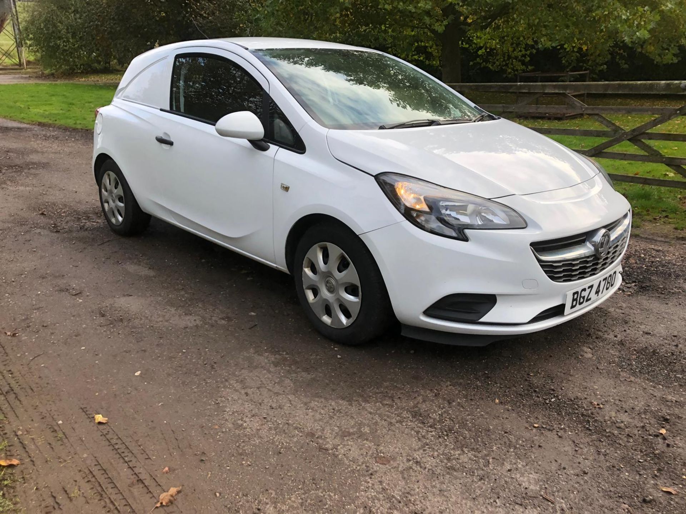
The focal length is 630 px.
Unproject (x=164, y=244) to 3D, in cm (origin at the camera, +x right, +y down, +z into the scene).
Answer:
(-161, -11, 573)

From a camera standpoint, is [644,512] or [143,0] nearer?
[644,512]

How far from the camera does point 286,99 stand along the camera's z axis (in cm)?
398

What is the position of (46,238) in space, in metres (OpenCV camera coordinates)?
(-2.72, -0.17, 5.82)

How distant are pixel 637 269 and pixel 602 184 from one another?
157 cm

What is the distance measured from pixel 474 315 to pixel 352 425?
33.7 inches

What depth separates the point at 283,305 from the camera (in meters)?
4.45

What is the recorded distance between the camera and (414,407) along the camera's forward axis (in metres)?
3.18

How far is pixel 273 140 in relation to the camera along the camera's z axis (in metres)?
4.02

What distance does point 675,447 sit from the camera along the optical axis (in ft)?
9.37

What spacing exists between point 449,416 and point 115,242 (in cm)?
380

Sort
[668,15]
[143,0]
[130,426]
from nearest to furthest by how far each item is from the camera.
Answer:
1. [130,426]
2. [668,15]
3. [143,0]

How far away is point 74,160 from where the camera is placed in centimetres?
969

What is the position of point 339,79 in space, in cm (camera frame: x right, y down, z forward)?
(-2, -122, 432)

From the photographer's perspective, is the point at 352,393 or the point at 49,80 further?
the point at 49,80

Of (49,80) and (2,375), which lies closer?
(2,375)

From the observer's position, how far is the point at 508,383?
135 inches

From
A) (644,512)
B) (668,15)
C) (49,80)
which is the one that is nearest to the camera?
(644,512)

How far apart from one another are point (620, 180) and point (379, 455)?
19.8 ft

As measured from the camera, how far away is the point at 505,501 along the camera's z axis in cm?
253

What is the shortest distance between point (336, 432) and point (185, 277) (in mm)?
2400

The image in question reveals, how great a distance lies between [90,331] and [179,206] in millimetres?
1266

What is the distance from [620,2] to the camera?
47.3 feet
